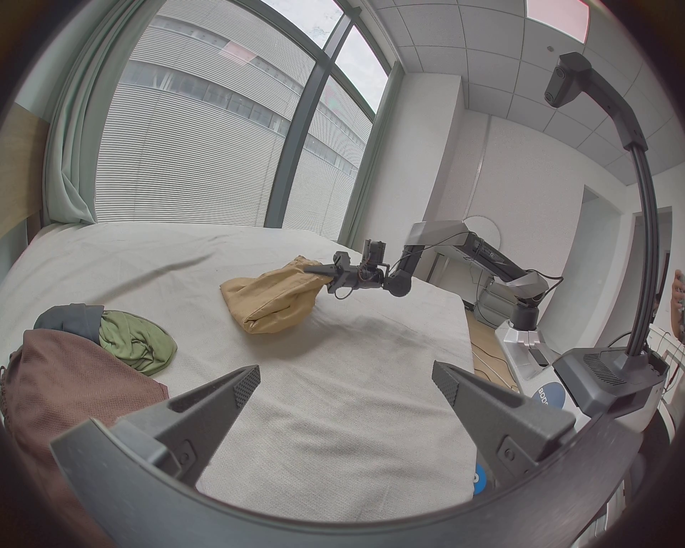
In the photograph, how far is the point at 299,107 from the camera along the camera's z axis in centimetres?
119.6

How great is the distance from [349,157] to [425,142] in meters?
0.92

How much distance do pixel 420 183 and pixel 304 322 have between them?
6.960 feet

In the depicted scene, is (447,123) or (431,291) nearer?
(431,291)

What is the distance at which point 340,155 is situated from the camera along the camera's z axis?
176.8cm

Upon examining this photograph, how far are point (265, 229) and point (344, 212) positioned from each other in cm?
120.3

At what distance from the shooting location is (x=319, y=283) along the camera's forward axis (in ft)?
1.31

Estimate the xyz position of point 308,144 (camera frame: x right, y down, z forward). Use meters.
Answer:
(-0.300, -1.142, 1.401)

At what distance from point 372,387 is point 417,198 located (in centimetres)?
213.0

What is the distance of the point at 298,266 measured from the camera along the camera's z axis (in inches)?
16.84

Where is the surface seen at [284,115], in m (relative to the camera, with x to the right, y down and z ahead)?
(-0.462, -1.284, 1.162)

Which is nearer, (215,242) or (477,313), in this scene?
(215,242)

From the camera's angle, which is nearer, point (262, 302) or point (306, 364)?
point (306, 364)

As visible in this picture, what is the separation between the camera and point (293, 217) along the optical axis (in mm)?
1638

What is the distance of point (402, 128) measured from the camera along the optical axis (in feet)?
6.00

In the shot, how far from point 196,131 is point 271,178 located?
2.251ft

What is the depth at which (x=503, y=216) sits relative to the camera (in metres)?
2.02

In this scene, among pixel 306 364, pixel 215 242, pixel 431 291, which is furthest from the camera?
pixel 431 291

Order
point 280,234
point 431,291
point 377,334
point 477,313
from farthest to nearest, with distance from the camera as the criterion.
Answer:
point 477,313 → point 280,234 → point 431,291 → point 377,334

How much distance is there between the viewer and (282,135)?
124.1 centimetres

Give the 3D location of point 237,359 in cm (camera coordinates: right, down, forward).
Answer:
(-17.2, 13.9, 26.0)

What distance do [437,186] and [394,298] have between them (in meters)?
1.96

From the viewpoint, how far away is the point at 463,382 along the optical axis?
0.07m
